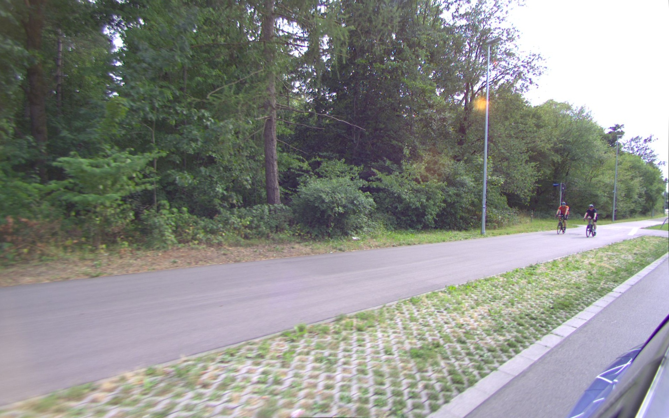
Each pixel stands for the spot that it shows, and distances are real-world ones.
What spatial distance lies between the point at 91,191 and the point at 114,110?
2.05 m

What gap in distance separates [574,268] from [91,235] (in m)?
11.9

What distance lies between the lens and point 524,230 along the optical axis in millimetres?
18432

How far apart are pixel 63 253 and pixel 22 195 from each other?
2469 mm

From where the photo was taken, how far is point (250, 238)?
31.7ft

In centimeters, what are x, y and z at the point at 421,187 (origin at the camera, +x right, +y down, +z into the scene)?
(407, -73, 1531)

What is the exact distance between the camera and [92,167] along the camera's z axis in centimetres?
720

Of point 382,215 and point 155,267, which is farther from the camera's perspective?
point 382,215

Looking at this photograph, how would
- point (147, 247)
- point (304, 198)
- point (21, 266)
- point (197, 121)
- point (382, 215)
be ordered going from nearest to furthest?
point (21, 266), point (147, 247), point (197, 121), point (304, 198), point (382, 215)

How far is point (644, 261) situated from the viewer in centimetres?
974

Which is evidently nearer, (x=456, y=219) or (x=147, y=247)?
(x=147, y=247)

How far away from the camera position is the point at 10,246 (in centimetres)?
613

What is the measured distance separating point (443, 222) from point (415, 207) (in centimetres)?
260

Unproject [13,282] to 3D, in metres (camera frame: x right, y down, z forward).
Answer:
(-4.87, 1.15, 5.32)

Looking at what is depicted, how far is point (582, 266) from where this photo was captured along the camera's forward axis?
8.54 m

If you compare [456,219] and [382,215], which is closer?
[382,215]

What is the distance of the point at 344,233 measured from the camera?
11704 millimetres

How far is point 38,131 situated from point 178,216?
7988mm

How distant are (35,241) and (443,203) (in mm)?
13788

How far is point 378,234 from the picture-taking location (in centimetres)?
1233

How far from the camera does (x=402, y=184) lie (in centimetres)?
1557

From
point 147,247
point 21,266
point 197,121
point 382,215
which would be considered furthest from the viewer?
point 382,215

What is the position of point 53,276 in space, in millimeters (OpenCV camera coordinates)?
(-4540, 1126, 5682)
